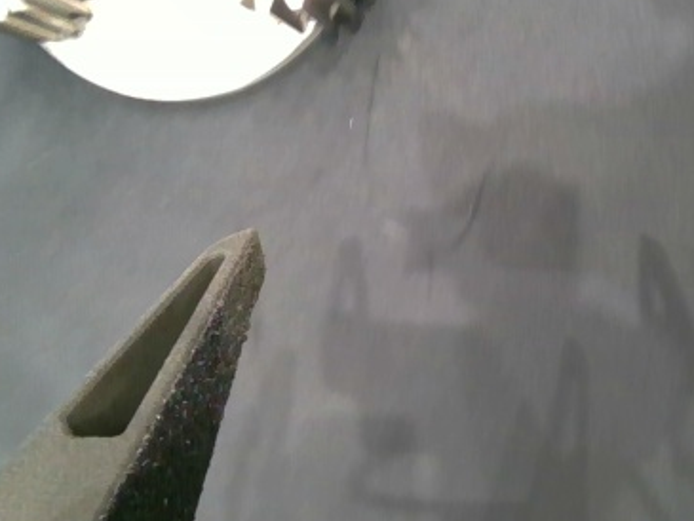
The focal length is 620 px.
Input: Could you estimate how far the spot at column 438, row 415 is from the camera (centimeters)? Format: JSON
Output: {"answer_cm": 22.4}
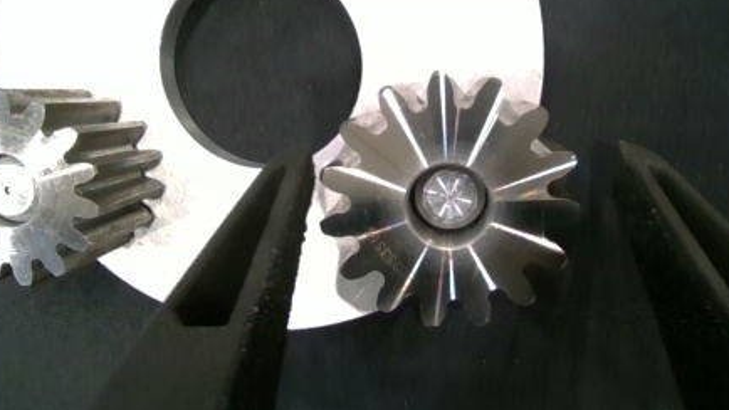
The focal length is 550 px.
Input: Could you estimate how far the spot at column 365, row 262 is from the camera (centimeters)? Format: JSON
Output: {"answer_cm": 10.9}
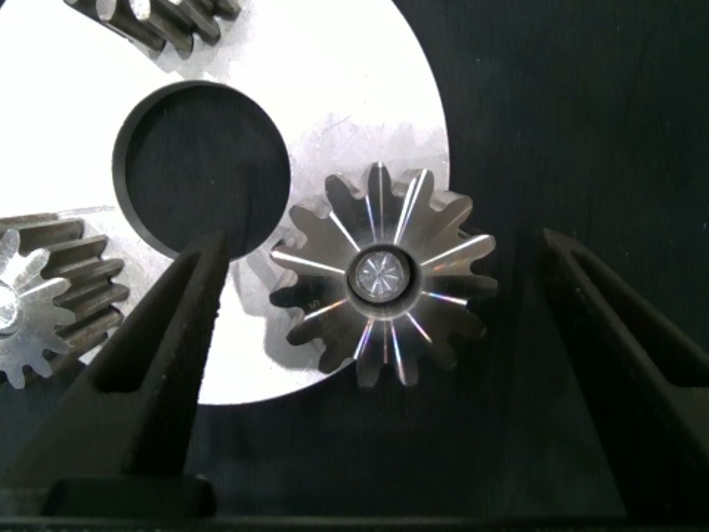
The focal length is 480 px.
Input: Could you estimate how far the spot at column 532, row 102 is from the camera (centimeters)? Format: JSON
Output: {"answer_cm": 13.4}
